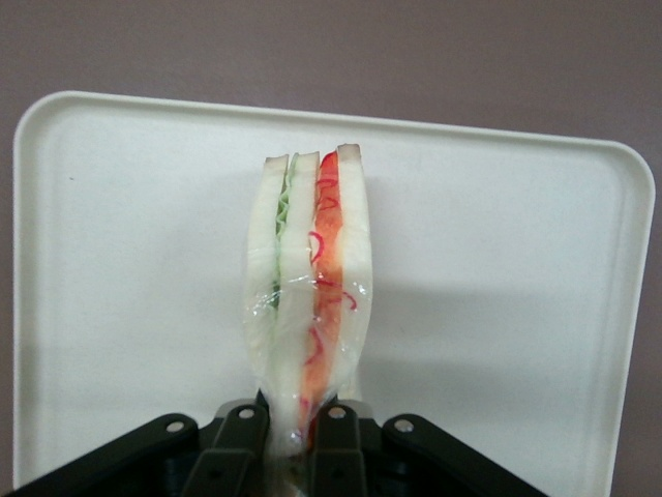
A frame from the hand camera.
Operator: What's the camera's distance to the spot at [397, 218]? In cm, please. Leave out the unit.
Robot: 24.7
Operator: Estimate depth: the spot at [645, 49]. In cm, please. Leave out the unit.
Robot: 24.5
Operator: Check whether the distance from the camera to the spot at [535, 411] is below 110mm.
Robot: no
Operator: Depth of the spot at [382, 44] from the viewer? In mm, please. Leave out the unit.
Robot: 238
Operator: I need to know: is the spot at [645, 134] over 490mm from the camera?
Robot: no
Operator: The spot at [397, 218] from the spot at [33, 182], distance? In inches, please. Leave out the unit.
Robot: 8.5
